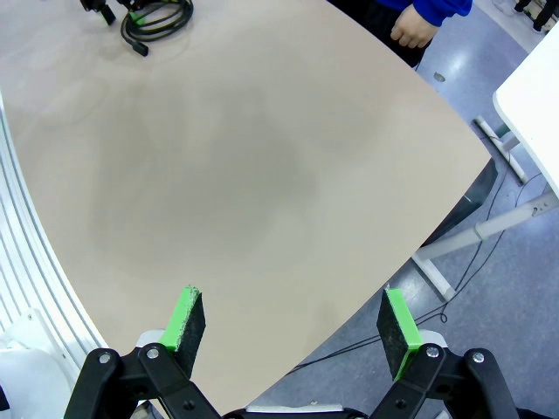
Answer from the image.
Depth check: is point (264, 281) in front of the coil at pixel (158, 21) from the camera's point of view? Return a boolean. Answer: true
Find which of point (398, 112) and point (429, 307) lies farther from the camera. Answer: Point (429, 307), it's more distant.
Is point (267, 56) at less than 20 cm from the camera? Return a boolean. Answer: false
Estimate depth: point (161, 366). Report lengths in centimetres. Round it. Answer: That's 8 cm.
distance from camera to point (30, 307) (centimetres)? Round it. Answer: 42 cm, roughly.
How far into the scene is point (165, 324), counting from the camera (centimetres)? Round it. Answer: Depth: 32 cm.
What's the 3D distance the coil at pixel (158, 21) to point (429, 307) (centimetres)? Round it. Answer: Best guess: 142 cm.
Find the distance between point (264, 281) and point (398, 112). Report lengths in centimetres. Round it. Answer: They're about 31 cm apart.
